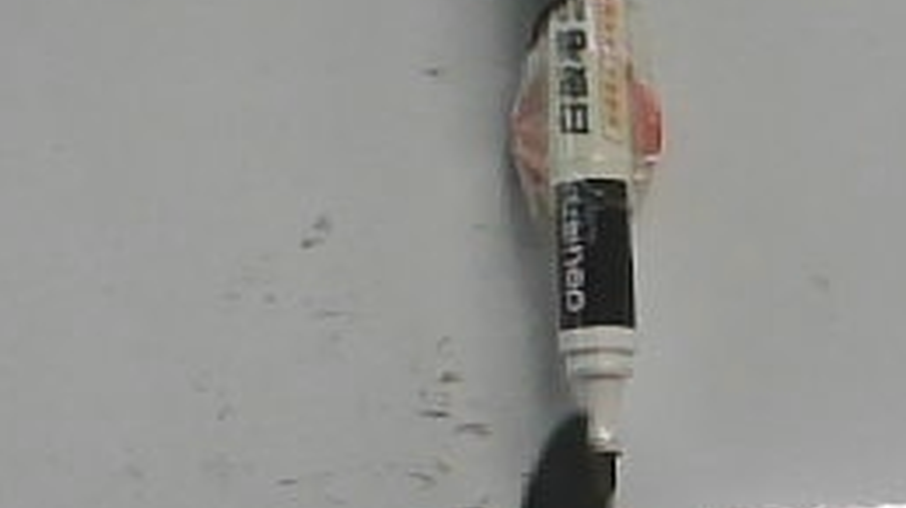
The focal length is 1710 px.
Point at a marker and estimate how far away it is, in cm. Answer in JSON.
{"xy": [585, 169], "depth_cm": 32.2}
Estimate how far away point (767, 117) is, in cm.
34.9
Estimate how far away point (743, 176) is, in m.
0.346
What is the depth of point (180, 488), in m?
0.336
